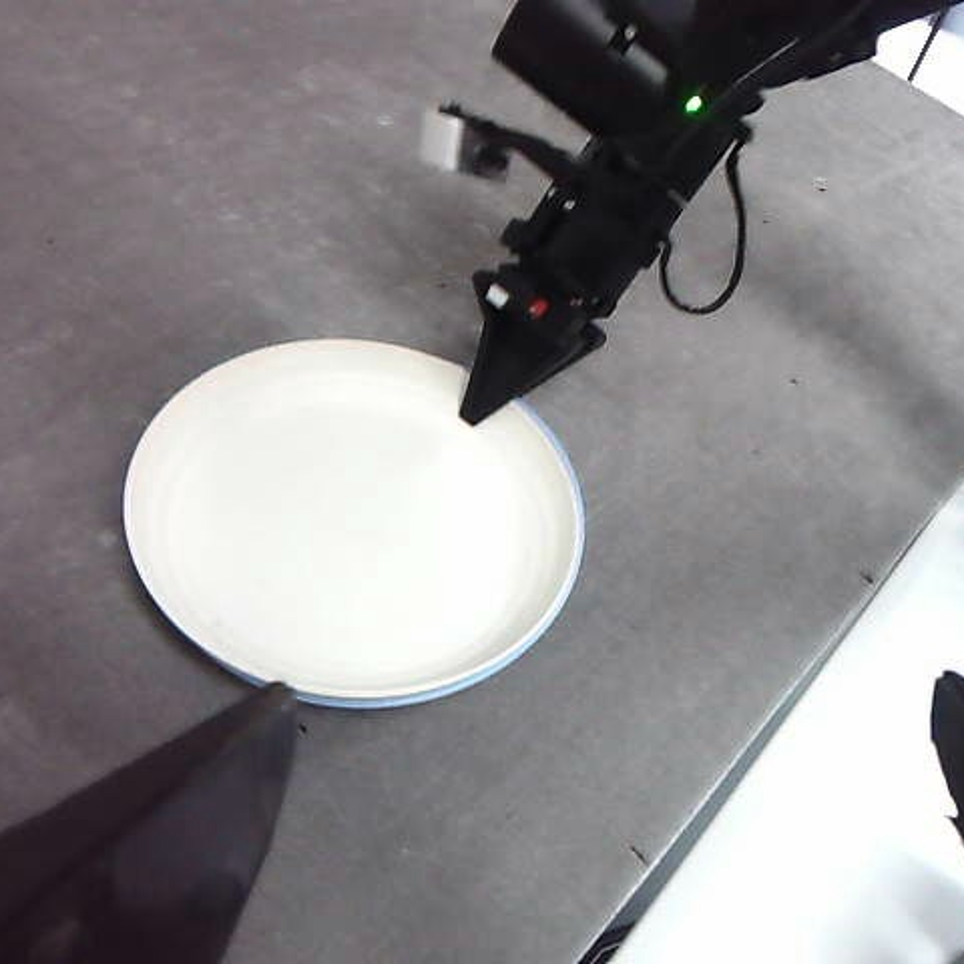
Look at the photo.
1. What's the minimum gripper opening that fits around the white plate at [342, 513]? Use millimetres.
The estimated width of the white plate at [342, 513] is 221 millimetres.
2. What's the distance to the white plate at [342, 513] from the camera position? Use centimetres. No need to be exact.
Measured from the camera, the white plate at [342, 513] is 47 centimetres away.
